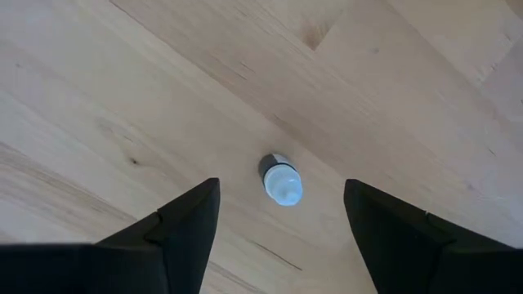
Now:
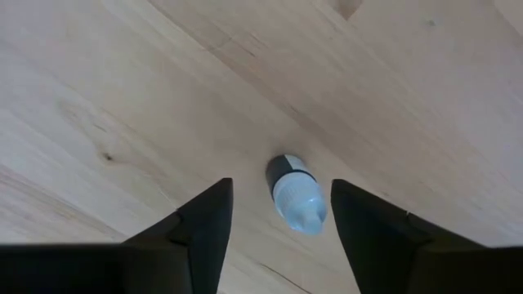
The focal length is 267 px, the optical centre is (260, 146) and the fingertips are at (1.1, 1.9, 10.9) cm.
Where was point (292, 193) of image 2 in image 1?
[277, 177]
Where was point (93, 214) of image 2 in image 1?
[121, 207]
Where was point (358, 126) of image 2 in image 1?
[329, 129]
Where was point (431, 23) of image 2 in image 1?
[376, 50]
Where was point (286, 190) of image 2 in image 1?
[273, 178]
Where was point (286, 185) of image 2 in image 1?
[273, 174]
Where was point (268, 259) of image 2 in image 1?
[261, 239]
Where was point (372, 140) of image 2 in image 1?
[341, 139]
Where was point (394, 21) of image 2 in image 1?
[349, 50]
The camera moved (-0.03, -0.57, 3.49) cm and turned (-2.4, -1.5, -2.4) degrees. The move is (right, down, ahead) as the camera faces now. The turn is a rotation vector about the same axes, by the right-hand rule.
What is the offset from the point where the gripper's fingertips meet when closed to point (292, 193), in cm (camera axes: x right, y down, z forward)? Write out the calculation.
Match in image 1: (277, 177)
Lens distortion: small
Without the rotation = (277, 177) rotated by (2.4, 1.5, 2.4) degrees = (283, 167)
Disparity in y = 167 - 193 = -26 px
Pixels from centre = 167 - 146 = 21 px
Depth = (focal length * move down - pixels from centre * move ahead) / disparity = (267 * (-0.57) - 21 * 3.49) / (-26) = (-152.19 - 73.29) / (-26) = -225.48 / (-26) = 8.7 cm
Right of the camera = (x - centre x) * depth / focal length = (292 - 260) * 8.7 / 267 = 1.0 cm
Down from the camera = (y - centre y) * depth / focal length = (193 - 146) * 8.7 / 267 = 1.5 cm
From the fingertips = (right, down, depth) - fingertips = (1.0, 1.5, 8.7) - (1.1, 1.9, 10.9) = (-0.1, -0.4, -2.2) cm
Between the fingers? maybe
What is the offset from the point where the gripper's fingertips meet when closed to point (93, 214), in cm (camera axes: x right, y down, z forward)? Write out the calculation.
Match in image 1: (121, 207)
Lens distortion: small
Without the rotation = (121, 207) rotated by (2.4, 1.5, 2.4) degrees = (129, 189)
Disparity in x = 129 - 93 = 36 px
Pixels from centre = 129 - 260 = -131 px
Depth = (focal length * move right - pixels from centre * move ahead) / disparity = (267 * (-0.03) - (-131) * 3.49) / 36 = (-8.01 - (-457.19)) / 36 = 449.18 / 36 = 12.5 cm
Right of the camera = (x - centre x) * depth / focal length = (93 - 260) * 12.5 / 267 = -7.8 cm
Down from the camera = (y - centre y) * depth / focal length = (214 - 146) * 12.5 / 267 = 3.2 cm
From the fingertips = (right, down, depth) - fingertips = (-7.8, 3.2, 12.5) - (1.1, 1.9, 10.9) = (-8.9, 1.3, 1.6) cm
Between the fingers? no
